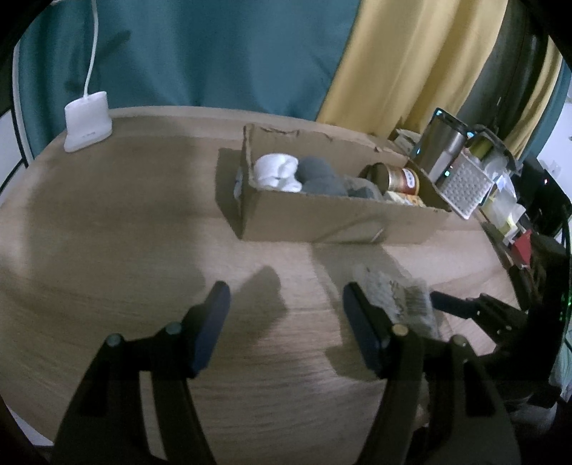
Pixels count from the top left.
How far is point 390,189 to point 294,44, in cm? 35.2 centimeters
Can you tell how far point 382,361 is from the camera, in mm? Roughly 63 millimeters from the viewpoint.
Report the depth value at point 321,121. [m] It's roughly 0.499 meters from the lens.
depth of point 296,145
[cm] It's roughly 25.7 centimeters from the lens.
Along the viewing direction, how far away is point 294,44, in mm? I'd estimate 326 millimeters.
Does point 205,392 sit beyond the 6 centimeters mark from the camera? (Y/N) Y
